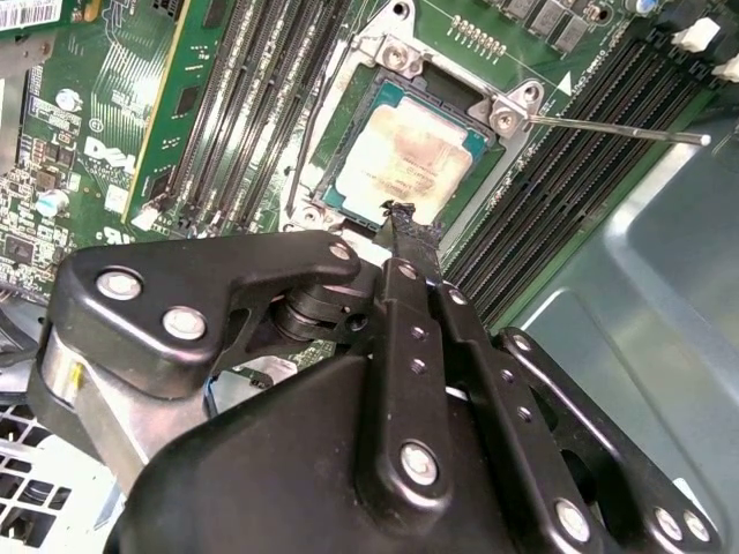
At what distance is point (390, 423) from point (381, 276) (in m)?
0.056

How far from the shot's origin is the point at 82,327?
65 mm

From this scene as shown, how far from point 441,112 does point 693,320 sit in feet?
0.361

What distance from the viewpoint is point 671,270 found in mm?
164

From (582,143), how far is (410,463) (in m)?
0.158

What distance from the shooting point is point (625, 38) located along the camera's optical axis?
0.517ft

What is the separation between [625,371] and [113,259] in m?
0.164

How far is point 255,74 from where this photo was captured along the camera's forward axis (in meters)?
0.160

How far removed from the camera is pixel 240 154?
17.6 cm

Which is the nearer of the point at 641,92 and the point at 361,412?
the point at 361,412

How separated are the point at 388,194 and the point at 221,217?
0.227 ft

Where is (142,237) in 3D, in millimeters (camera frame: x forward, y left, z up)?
(200, 99, 16)

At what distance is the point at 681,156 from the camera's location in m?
0.180

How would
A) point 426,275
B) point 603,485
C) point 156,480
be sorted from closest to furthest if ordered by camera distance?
point 156,480 → point 603,485 → point 426,275

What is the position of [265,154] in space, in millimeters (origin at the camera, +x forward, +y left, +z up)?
(177, 40, 47)

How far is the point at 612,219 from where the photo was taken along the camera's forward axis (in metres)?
0.196

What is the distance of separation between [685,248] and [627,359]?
0.148 feet

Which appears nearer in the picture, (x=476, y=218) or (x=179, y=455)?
(x=179, y=455)

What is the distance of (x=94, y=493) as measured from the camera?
0.226m

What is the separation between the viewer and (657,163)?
185mm

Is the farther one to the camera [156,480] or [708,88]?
[708,88]

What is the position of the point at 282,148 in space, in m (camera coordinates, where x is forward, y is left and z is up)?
(0.176, 0.033, 0.049)

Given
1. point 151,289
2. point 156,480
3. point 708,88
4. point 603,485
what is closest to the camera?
point 156,480
